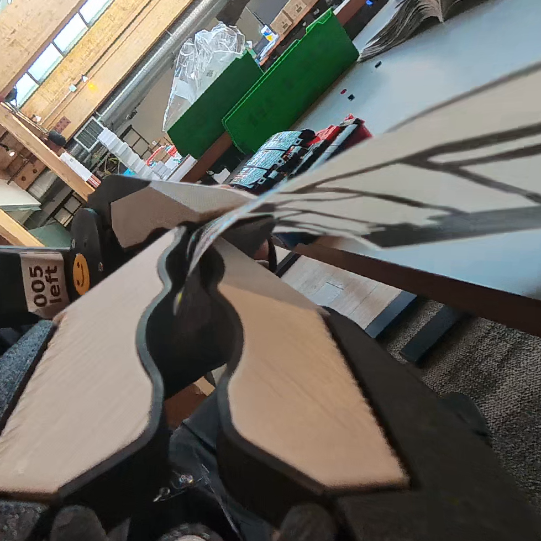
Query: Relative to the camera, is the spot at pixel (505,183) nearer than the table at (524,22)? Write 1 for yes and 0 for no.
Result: 1
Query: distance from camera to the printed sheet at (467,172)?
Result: 11.6 cm
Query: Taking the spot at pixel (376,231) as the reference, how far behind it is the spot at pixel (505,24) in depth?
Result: 30.0 cm
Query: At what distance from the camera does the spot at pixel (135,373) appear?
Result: 7.9 cm
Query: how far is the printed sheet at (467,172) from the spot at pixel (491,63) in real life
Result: 34.3 cm
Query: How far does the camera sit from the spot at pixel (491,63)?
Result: 40.1 cm
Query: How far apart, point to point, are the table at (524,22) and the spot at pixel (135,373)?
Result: 46.5 cm
